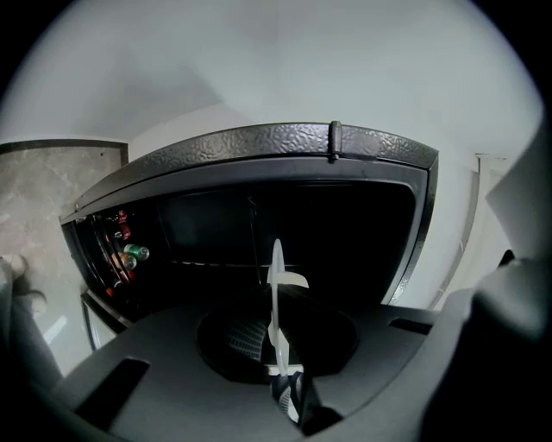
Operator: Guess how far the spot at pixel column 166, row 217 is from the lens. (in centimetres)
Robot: 40.1 centimetres
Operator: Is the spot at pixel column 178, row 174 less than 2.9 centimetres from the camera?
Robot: no
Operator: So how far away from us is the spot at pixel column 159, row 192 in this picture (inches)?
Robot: 2.9 inches
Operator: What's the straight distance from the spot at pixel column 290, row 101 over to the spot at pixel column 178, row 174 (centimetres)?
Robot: 56.3 centimetres
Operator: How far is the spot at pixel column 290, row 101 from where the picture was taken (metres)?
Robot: 0.401 metres
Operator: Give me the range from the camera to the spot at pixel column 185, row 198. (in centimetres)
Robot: 38.0 centimetres
